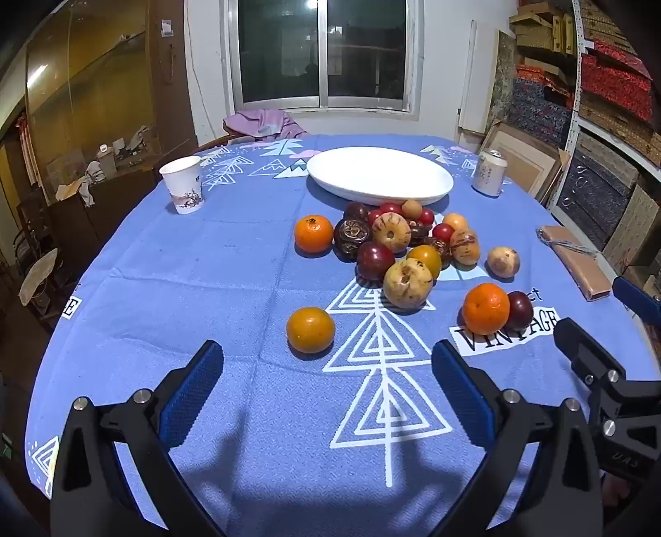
Input: What's the range from the camera to the spot at (158, 260)?
Output: 282 mm
Input: Work out how far the spot at (528, 361) is from the camera's viewpoint.
Output: 171 mm
Input: Is the spot at (341, 237) nearer than 500 mm to the camera or not? (yes/no)
Output: Yes
Input: What's the camera's distance to the spot at (157, 344)?
Output: 194 mm
Input: How much further from the lens than the spot at (196, 237) is the spot at (210, 166)?
Output: 219 mm
